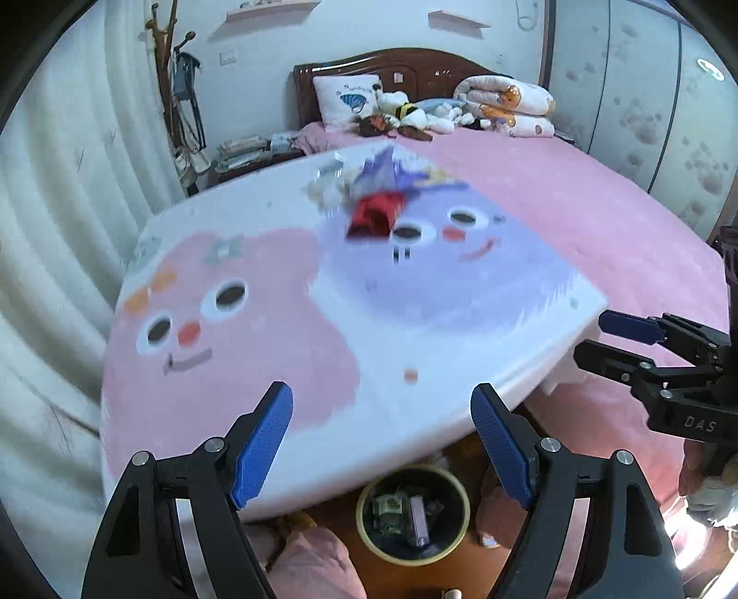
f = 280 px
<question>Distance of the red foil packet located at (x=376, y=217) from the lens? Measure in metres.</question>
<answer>0.357 metres.</answer>
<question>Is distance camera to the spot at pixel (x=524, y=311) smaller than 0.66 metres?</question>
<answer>Yep.</answer>
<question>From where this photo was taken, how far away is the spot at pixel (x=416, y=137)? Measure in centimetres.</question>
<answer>112.0 centimetres.</answer>
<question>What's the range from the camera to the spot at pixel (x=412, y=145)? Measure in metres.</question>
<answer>1.058 metres.</answer>
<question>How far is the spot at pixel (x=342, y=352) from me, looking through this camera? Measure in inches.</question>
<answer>10.3 inches.</answer>
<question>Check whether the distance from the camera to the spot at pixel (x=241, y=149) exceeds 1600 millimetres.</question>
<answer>Nope.</answer>
